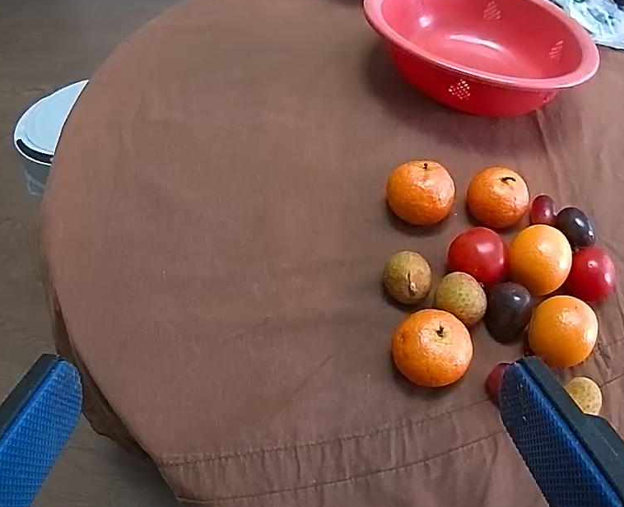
Q: What depth does the camera see the spot at pixel <460, 487> at? Use centimeters. Use a full sentence.
A: The image puts the spot at pixel <460, 487> at a depth of 21.2 centimetres.
Q: Measure the straight-line distance from the spot at pixel <460, 487> to the spot at pixel <364, 389>. Use centimeters. Use a full sentence.
A: The spot at pixel <364, 389> lies at a distance from the spot at pixel <460, 487> of about 6.8 centimetres.
Q: How far off is the spot at pixel <139, 351> from whoever took this picture? Use centimeters. Use a full sentence.
A: From the lens, the spot at pixel <139, 351> is about 25.4 centimetres away.
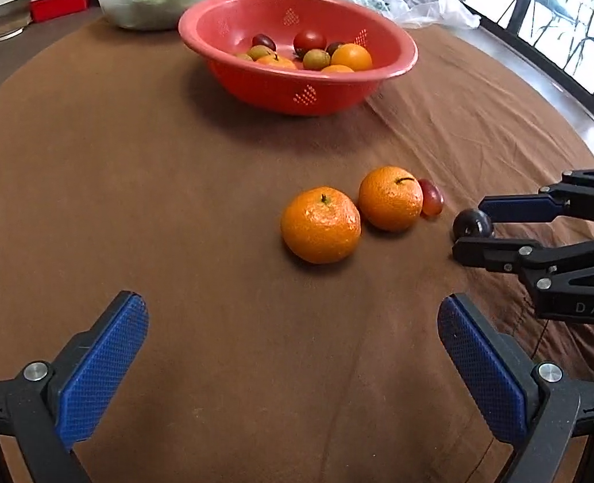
Q: What depth does the camera see the spot at pixel <496, 200> at? Use centimeters. Use a full sentence.
A: The image puts the spot at pixel <496, 200> at a depth of 20.4 centimetres.
Q: Measure the straight-line distance from the spot at pixel <586, 231> to the spot at pixel <31, 341>. Use centimeters. Use a full sentence.
A: The spot at pixel <31, 341> lies at a distance from the spot at pixel <586, 231> of about 39.8 centimetres.
Q: How far off is the spot at pixel <505, 430> from whoever took this picture? Use centimeters. Use a full sentence.
A: From the lens, the spot at pixel <505, 430> is about 6.5 centimetres away.
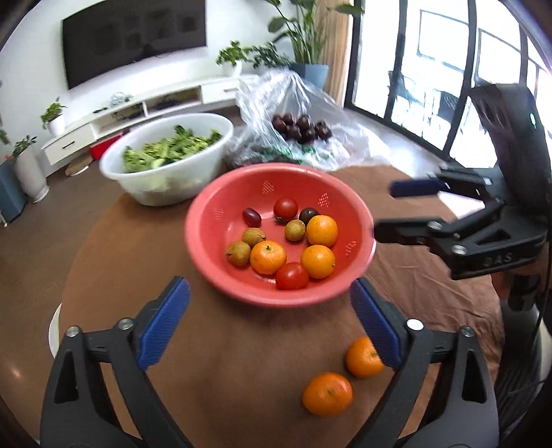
Q: What depth does the camera see the spot at pixel <292, 206> at? Use centimeters. Use a full sentence.
A: The image puts the spot at pixel <292, 206> at a depth of 27.1 centimetres.
Q: Measure the straight-line distance from the spot at pixel <292, 206> to the spot at pixel <224, 63>. Use centimeters. Use a full sentence.
A: The spot at pixel <224, 63> lies at a distance from the spot at pixel <292, 206> of about 183.9 centimetres.
Q: How far off is the spot at pixel <403, 244> from whoever took this picture? Use centimeters. Use a full sentence.
A: From the lens, the spot at pixel <403, 244> is about 12.5 centimetres away.
